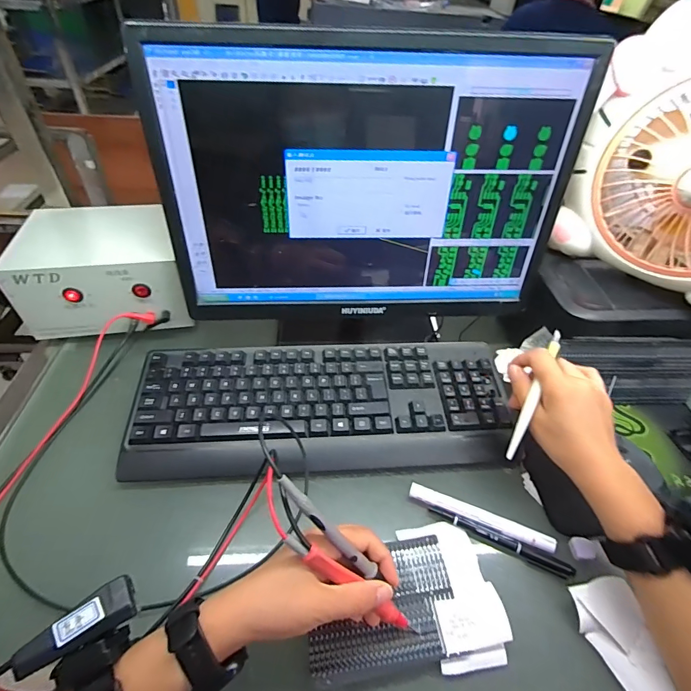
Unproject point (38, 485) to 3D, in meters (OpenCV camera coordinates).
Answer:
(-0.314, 0.143, 0.411)

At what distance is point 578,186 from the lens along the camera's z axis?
48.2 cm

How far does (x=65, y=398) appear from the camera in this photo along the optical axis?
50.9 centimetres

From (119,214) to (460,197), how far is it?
490mm

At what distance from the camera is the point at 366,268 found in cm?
81.6

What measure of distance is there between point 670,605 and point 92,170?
3.592 ft

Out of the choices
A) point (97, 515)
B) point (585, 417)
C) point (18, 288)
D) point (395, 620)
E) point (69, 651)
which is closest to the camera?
point (69, 651)

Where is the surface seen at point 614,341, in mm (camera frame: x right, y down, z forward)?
(321, -5, 479)

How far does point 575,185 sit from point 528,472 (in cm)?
34.7

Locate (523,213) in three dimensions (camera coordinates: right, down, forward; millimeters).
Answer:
(205, -152, 462)

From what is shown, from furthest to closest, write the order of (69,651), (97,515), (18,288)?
(18,288), (97,515), (69,651)

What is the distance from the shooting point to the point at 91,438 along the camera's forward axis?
0.460 metres

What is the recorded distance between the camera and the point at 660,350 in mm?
504

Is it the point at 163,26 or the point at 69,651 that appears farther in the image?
the point at 163,26

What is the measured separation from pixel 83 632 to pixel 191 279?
0.343 meters

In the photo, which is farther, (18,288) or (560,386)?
(18,288)

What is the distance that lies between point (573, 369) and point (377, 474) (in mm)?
231

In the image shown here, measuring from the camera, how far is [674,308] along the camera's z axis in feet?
1.552

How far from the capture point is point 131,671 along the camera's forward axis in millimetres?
263

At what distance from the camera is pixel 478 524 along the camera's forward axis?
0.397 meters

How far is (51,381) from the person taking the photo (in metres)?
0.512

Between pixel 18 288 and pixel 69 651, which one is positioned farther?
pixel 18 288
